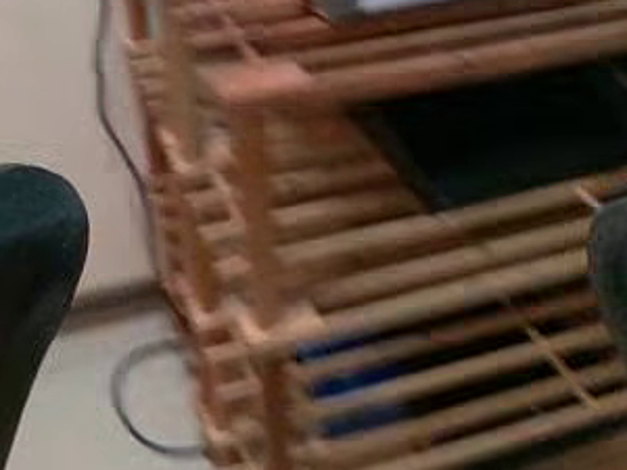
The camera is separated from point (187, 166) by 731 mm.
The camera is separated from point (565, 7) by 549 mm.
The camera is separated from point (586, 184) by 685 mm.
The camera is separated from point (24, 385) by 92 mm.
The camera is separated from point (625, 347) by 101 mm.
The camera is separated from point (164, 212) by 1018 mm.
